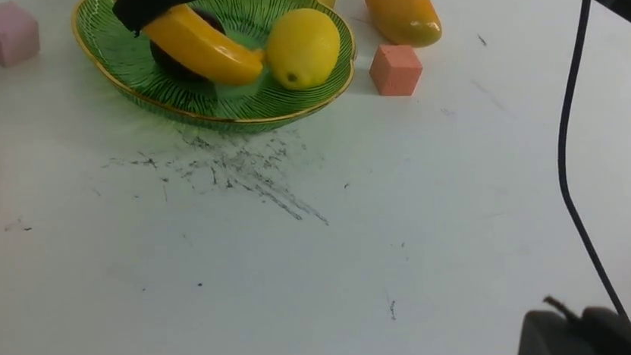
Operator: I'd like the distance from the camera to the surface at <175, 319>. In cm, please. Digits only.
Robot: 44.7
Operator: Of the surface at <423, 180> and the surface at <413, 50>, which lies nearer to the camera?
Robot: surface at <423, 180>
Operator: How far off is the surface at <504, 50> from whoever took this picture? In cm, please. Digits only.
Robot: 76.3
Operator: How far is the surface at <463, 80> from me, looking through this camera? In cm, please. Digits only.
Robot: 70.2
